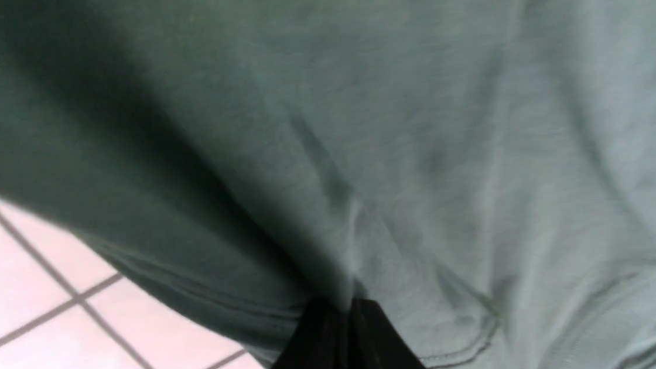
point column 207, row 351 depth estimate (cm):
18.0
point column 557, row 269 camera depth (cm):
20.0
depth to point column 600, row 279 (cm):
20.7
